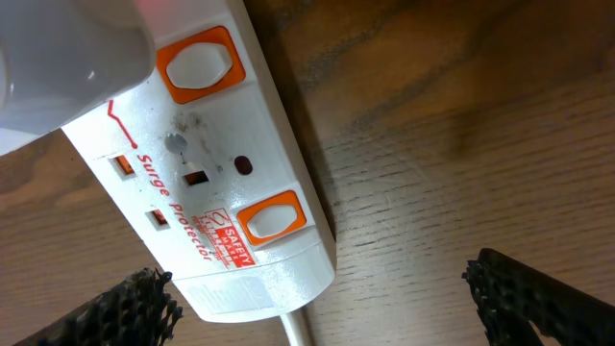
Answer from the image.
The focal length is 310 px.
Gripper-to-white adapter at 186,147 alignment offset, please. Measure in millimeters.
36 to the left, 38 up
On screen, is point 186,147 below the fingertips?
no
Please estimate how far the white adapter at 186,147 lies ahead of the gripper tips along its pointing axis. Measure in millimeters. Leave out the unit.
18
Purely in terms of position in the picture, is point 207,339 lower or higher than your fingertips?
lower
